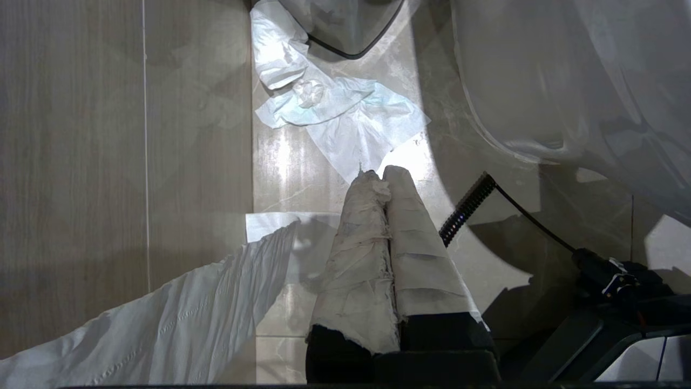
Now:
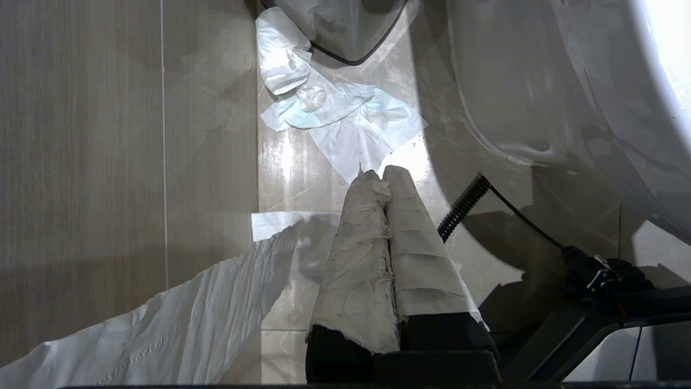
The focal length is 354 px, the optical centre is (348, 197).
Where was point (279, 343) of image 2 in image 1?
[275, 350]
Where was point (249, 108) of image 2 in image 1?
[243, 104]
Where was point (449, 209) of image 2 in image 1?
[453, 210]
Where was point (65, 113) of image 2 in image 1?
[21, 98]
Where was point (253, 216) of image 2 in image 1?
[248, 217]
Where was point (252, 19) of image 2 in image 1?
[247, 10]
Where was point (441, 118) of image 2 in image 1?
[445, 114]
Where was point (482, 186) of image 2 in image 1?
[488, 185]
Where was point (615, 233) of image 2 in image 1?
[627, 234]
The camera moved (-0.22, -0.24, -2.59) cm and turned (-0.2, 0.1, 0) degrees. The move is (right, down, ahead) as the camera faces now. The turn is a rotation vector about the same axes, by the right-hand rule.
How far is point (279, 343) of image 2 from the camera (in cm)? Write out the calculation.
Same point in image 1: (275, 350)
Lens distortion: small
Without the rotation = (275, 350) rotated by (0.2, -0.1, 0) degrees = (274, 349)
Parallax in y = 349 - 343 = 6 px, too small to triangulate
Depth ≈ 60.1 cm
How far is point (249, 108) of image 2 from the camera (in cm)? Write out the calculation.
Same point in image 1: (243, 104)
Lens distortion: small
Without the rotation = (243, 104) rotated by (0.2, -0.1, 0) degrees = (242, 103)
Parallax in x = 242 - 249 = -7 px, too small to triangulate
Depth ≈ 54.6 cm
